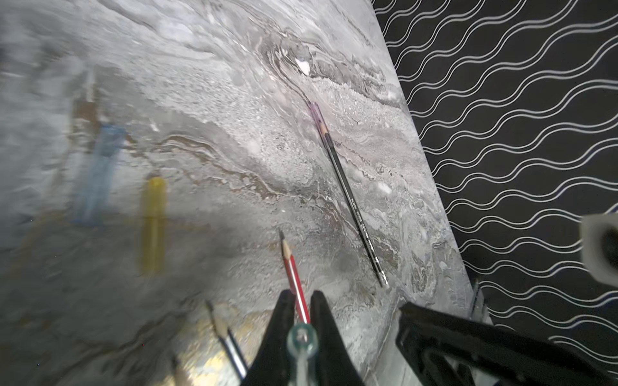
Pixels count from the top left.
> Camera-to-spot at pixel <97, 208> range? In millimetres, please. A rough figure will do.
103 mm
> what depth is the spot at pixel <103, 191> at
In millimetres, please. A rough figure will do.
106 mm
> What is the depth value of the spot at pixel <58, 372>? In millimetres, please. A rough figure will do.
84 mm
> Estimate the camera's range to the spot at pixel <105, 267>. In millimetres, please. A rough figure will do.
100 mm
